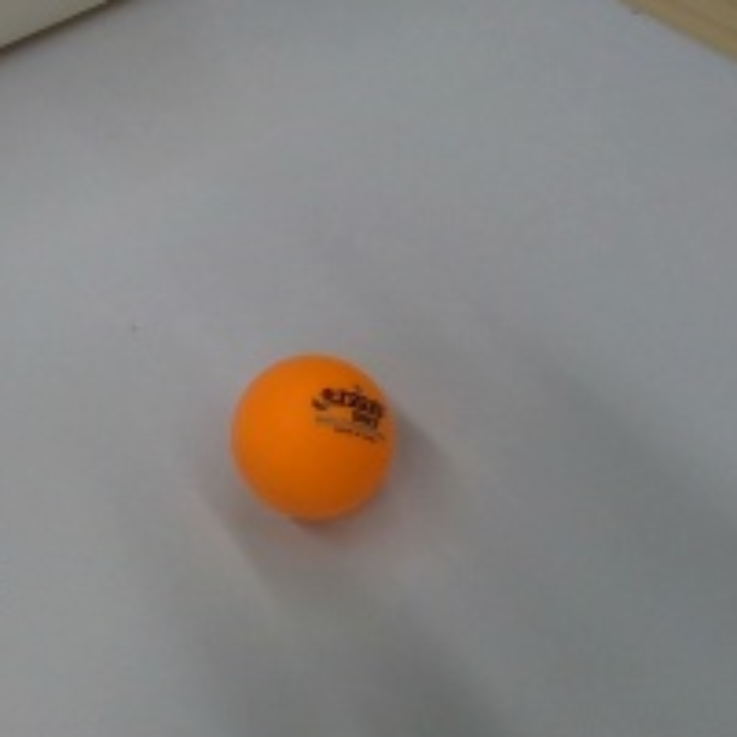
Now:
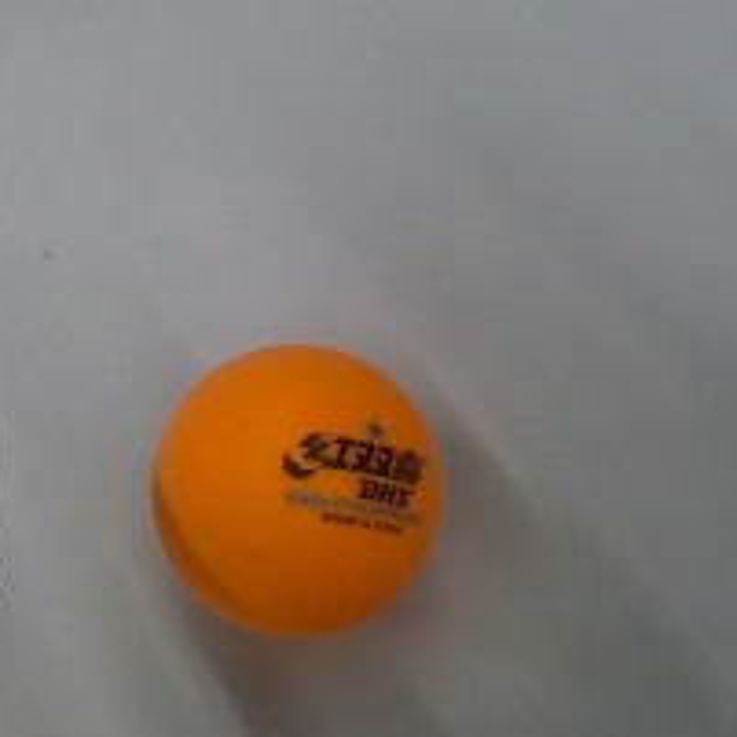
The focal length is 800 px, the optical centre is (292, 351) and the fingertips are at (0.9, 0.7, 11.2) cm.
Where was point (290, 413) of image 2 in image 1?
[313, 380]
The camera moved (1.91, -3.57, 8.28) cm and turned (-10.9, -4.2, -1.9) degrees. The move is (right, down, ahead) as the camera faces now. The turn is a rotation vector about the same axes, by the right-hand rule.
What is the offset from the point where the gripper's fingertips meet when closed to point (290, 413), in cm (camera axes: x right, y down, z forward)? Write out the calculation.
In image 1: (313, 380)
Lens distortion: small
With the camera's turn undone = (313, 380) rotated by (10.9, 4.2, 1.9) degrees = (374, 228)
Disparity in y = 228 − 413 = -185 px
Pixels from centre = 228 − 351 = -123 px
Depth = (focal length × move down − pixels from centre × move ahead) ÷ disparity = (800 × (-3.57) − (-123) × 8.28) ÷ (-185) = (-2856 − (-1018.44)) ÷ (-185) = -1837.56 ÷ (-185) = 9.9 cm
Right of the camera = (x − centre x) × depth ÷ focal length = (290 − 292) × 9.9 ÷ 800 = 0.0 cm
Down from the camera = (y − centre y) × depth ÷ focal length = (413 − 351) × 9.9 ÷ 800 = 0.8 cm
From the fingertips = (right, down, depth) − fingertips = (0.0, 0.8, 9.9) − (0.9, 0.7, 11.2) = (-0.9, 0.1, -1.3) cm
Is that point where the fingertips would close? yes
